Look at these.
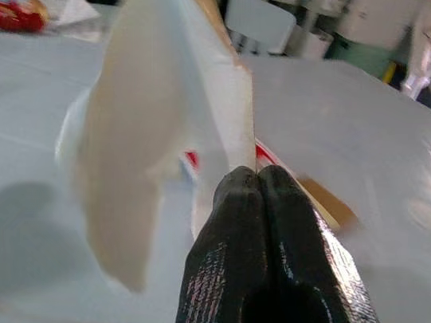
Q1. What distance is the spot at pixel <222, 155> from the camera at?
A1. 12.8 centimetres.

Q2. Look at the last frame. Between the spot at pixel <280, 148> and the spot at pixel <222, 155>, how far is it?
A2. 21.2 centimetres.

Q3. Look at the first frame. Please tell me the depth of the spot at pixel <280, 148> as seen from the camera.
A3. 33.0 centimetres.

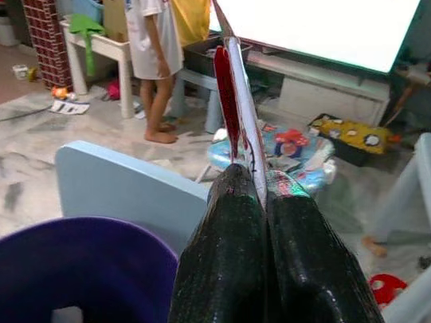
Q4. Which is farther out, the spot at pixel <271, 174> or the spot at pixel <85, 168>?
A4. The spot at pixel <85, 168>.

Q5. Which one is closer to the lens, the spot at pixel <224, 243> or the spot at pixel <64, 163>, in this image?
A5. The spot at pixel <224, 243>.

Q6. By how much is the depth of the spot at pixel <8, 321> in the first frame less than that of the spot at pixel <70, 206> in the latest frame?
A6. 40.2 centimetres.

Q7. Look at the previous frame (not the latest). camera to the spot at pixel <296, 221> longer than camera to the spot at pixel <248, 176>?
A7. No.

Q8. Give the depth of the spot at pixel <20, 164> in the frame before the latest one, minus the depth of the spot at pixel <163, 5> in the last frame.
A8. -109.7 centimetres.

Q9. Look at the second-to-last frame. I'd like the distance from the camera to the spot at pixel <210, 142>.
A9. 13.4 centimetres.

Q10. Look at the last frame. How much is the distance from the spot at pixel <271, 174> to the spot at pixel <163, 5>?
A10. 139.7 centimetres.

